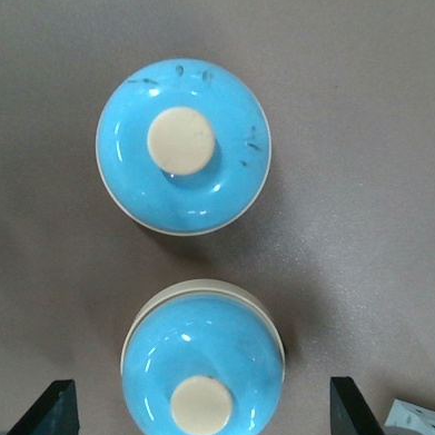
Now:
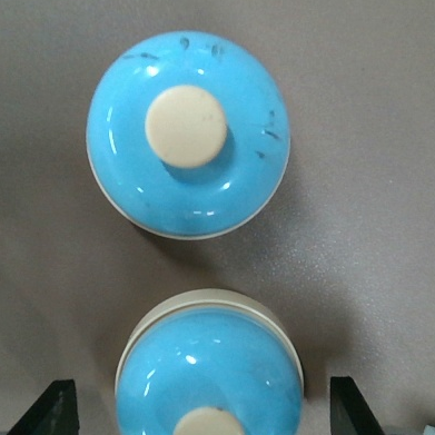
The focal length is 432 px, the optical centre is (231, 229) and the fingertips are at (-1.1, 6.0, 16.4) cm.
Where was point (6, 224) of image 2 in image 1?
[24, 222]
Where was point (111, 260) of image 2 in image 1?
[117, 254]
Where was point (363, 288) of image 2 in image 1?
[337, 278]
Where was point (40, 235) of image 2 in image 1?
[54, 232]
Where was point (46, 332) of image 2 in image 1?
[59, 315]
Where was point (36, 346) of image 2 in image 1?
[50, 328]
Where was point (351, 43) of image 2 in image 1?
[325, 64]
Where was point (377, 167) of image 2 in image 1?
[349, 172]
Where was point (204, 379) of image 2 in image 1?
[197, 353]
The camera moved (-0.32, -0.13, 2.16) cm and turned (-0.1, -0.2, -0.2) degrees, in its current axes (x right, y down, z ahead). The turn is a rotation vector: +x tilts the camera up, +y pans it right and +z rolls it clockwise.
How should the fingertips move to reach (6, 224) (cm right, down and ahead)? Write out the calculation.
Same point in image 1: (24, 222)
Lens distortion: small
With the camera's turn undone = (24, 222) rotated by (0.1, 0.2, 0.2) degrees = (26, 221)
Parallax in x = 26 - 6 = 20 px
Pixels from centre = 26 - 231 = -205 px
Depth = (focal length · move right - pixels from centre · move ahead) / parallax = (432 · (-0.32) - (-205) · 2.16) / 20 = (-138.24 - (-442.8)) / 20 = 304.56 / 20 = 15.2 cm
Right of the camera = (x - centre x) · depth / focal length = (6 - 231) · 15.2 / 432 = -7.9 cm
Down from the camera = (y - centre y) · depth / focal length = (224 - 229) · 15.2 / 432 = -0.2 cm
Offset = (right, down, depth) - fingertips = (-7.9, -0.2, 15.2) - (-1.1, 6.0, 16.4) = (-6.8, -6.2, -1.2) cm
Between the fingers? no
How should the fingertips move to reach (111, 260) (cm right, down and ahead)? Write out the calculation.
Same point in image 1: (117, 254)
Lens distortion: small
With the camera's turn undone = (117, 254) rotated by (0.1, 0.2, 0.2) degrees = (119, 253)
Parallax in x = 119 - 111 = 8 px, too small to triangulate
Depth ≈ 14.8 cm
Right of the camera = (x - centre x) · depth / focal length = (111 - 231) · 14.8 / 432 = -4.1 cm
Down from the camera = (y - centre y) · depth / focal length = (260 - 229) · 14.8 / 432 = 1.1 cm
Offset = (right, down, depth) - fingertips = (-4.1, 1.1, 14.8) - (-1.1, 6.0, 16.4) = (-3.0, -4.9, -1.6) cm
Between the fingers? no
